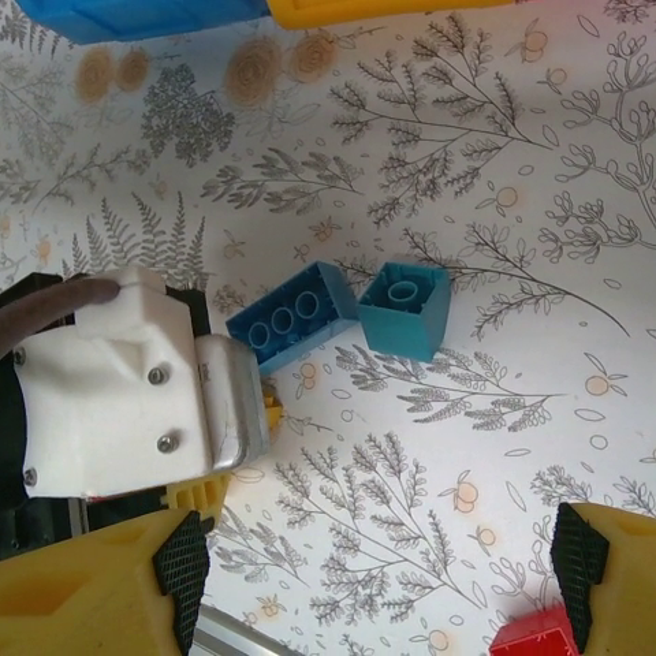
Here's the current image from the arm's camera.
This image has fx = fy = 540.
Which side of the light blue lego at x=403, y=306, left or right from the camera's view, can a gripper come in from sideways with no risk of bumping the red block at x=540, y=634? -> Left.
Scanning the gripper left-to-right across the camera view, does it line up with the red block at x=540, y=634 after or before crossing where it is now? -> After.
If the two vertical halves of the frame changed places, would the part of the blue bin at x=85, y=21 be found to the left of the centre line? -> No.
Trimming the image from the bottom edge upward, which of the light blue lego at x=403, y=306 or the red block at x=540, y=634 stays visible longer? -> The light blue lego.
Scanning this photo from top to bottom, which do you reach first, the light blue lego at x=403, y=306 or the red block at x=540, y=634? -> The light blue lego.
